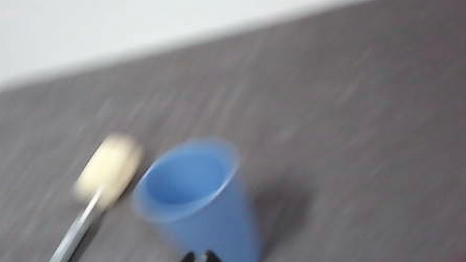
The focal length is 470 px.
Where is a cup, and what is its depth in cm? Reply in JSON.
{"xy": [191, 195], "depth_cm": 40.9}
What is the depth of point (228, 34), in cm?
79.7
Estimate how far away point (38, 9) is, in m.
0.886
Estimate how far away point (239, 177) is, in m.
0.504
